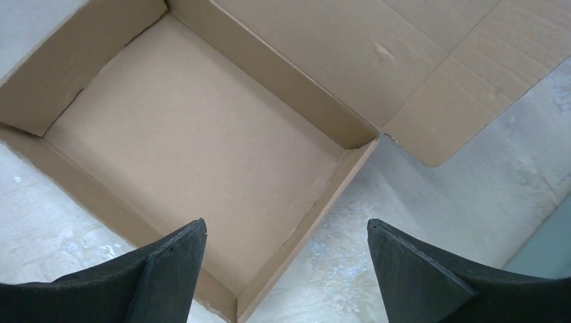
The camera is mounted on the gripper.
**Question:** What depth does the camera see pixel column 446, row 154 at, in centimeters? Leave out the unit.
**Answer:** 22.5

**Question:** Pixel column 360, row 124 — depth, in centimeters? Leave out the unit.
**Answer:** 25.3

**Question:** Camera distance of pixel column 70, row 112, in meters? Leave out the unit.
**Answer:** 0.279

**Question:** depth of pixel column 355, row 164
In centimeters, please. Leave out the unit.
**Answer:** 24.0

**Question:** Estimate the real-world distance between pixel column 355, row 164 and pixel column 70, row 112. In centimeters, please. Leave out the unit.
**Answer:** 27.3

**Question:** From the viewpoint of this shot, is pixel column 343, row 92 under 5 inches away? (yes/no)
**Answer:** No.

